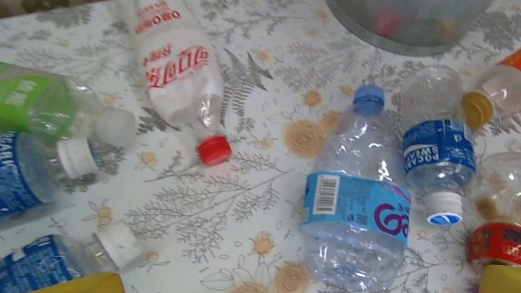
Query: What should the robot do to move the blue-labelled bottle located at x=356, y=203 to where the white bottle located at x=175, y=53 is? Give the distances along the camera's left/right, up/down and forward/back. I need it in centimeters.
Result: Left by 16.3 cm, then up by 13.6 cm, then forward by 5.3 cm
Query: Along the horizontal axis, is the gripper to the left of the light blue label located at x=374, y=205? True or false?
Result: True
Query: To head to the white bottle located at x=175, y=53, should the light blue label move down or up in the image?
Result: Up
